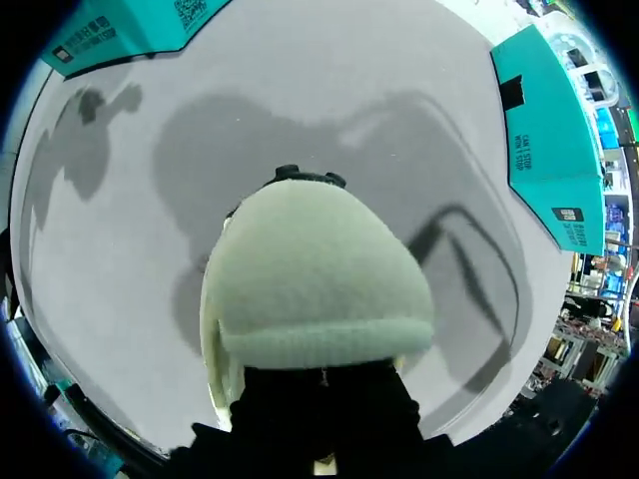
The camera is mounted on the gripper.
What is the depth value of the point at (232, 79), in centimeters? The camera is separated from the point at (232, 79) by 13.0 cm.
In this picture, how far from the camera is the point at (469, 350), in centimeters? The camera is separated from the point at (469, 350) by 19.0 cm.
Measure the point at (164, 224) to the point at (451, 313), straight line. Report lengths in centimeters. Going straight from the point at (164, 224) to the point at (451, 313) covers 27.3 cm.
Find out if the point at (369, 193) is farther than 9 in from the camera Nope
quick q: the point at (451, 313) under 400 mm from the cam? Yep
